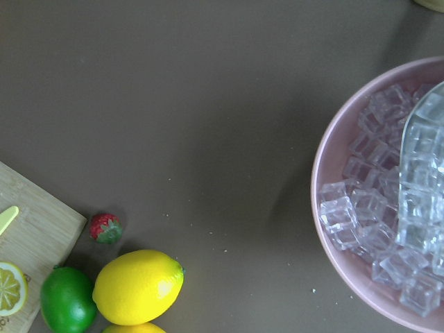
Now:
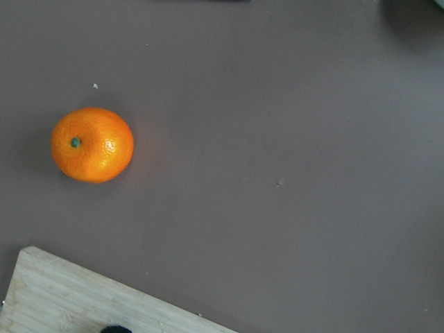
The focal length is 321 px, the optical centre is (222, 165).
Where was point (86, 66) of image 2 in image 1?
out of view
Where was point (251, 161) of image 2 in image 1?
[64, 40]
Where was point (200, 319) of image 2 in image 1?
out of view
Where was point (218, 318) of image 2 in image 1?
[13, 165]
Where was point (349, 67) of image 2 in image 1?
out of view
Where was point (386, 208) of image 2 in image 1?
[158, 93]
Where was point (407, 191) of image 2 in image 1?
[177, 82]
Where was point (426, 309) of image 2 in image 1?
[172, 180]
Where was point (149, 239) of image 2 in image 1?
out of view
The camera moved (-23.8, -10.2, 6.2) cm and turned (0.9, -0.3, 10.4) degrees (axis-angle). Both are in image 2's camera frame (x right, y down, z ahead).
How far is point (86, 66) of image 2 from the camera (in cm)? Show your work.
Same point in image 1: out of view, so can't triangulate
Estimated depth ≈ 34.8 cm
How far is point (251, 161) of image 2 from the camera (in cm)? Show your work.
Same point in image 1: (64, 40)
Lens distortion: small
Corrected for the turn = (64, 40) rotated by (-0.9, 0.3, -10.4) degrees = (48, 76)
Parallax in x = 48 − 251 = -203 px
Pixels from centre = 48 − 222 = -174 px
Depth = (focal length × move right − pixels from centre × move ahead) / parallax = (321 × (-23.8) − (-174) × 6.2) / (-203) = (-7639.8 − (-1078.8)) / (-203) = -6561 / (-203) = 32.3 cm
